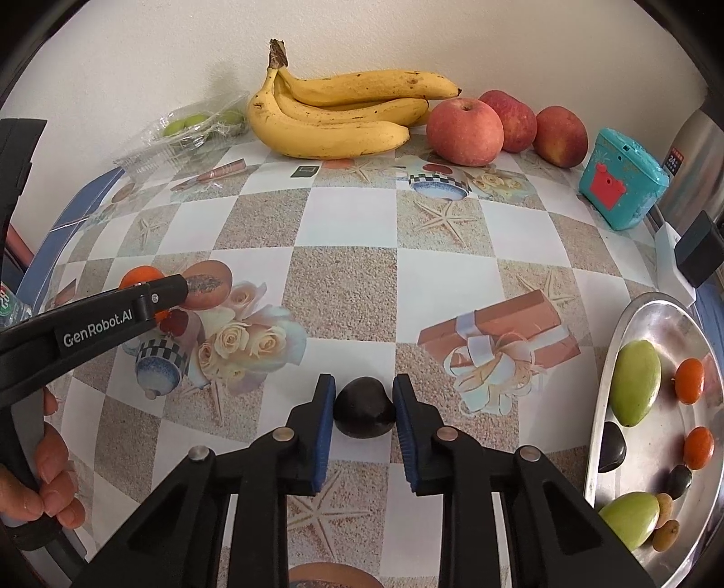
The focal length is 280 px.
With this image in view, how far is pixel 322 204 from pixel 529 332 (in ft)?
0.531

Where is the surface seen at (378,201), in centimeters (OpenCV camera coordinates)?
(1.3, -8.0, 19.0)

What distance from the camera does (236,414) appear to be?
125 mm

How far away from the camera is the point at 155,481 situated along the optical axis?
10.3 centimetres

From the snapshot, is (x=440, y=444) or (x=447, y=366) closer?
(x=440, y=444)

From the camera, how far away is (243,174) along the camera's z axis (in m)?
0.225

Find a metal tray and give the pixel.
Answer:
(656, 317)

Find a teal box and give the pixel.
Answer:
(622,181)

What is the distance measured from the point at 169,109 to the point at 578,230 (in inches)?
21.85

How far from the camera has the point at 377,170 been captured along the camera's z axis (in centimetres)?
21.1

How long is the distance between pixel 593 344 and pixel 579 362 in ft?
0.065

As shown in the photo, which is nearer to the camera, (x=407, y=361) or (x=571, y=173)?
(x=407, y=361)

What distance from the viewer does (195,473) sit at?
0.056 m

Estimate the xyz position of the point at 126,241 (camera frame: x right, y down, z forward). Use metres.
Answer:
(-0.231, -0.068, 0.195)

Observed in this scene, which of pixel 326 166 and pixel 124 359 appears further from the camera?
pixel 326 166

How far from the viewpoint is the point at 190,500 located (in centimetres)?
4.7

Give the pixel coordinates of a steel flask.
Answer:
(697, 154)

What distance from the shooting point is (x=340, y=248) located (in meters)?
0.170

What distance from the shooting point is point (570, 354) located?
13.0 centimetres

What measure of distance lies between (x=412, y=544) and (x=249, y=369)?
12.1 cm
